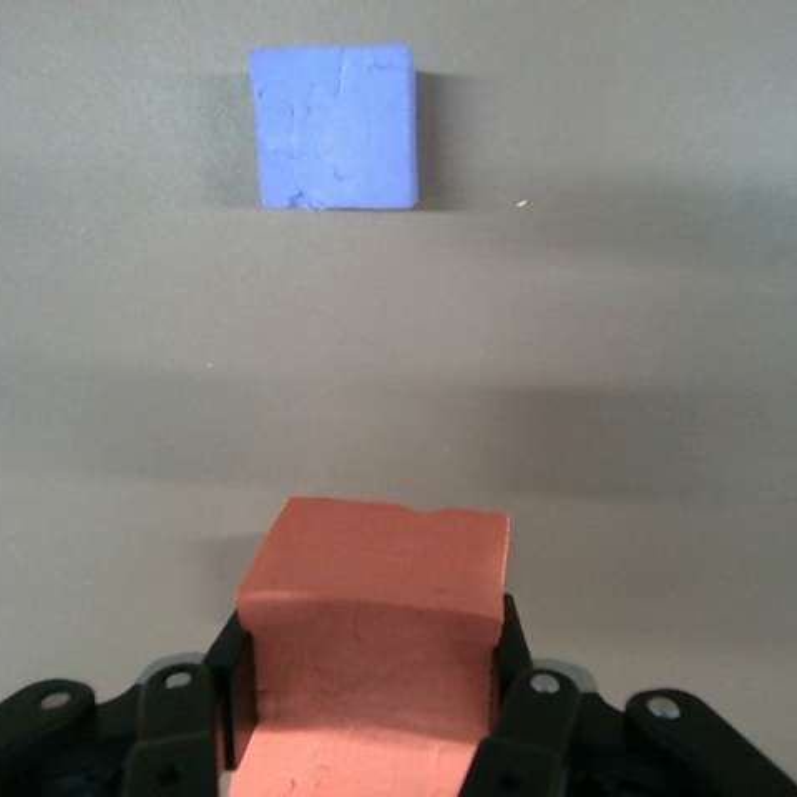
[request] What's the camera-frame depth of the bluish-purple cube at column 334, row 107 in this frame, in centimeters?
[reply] The camera sees the bluish-purple cube at column 334, row 107 at a depth of 24.9 centimeters.
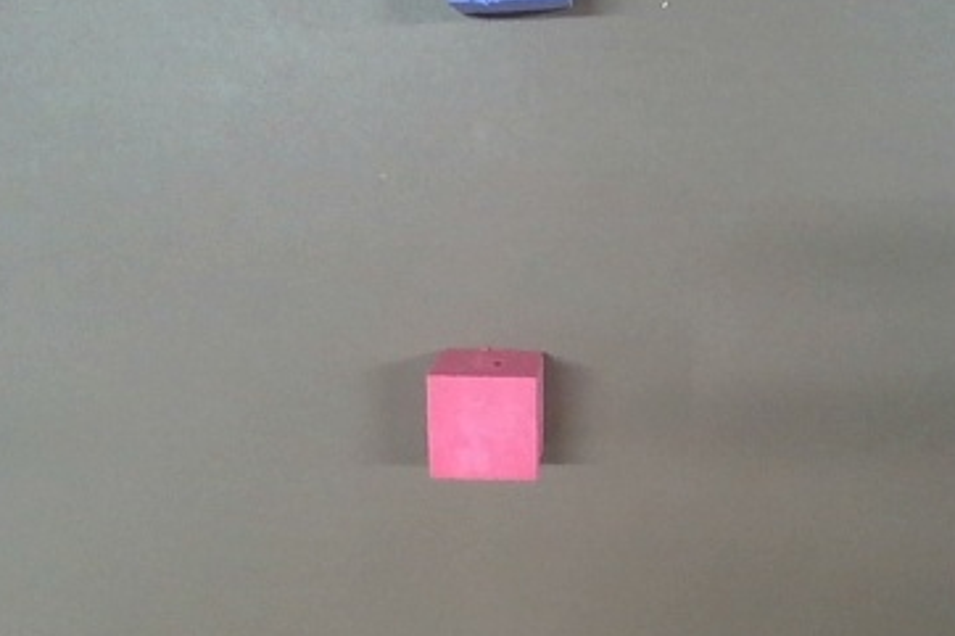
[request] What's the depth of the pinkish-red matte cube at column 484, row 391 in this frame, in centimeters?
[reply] The camera sees the pinkish-red matte cube at column 484, row 391 at a depth of 55.0 centimeters.
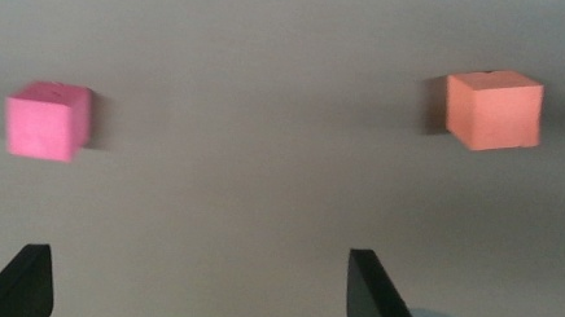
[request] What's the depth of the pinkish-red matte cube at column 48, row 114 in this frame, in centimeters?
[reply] The camera sees the pinkish-red matte cube at column 48, row 114 at a depth of 47.8 centimeters.
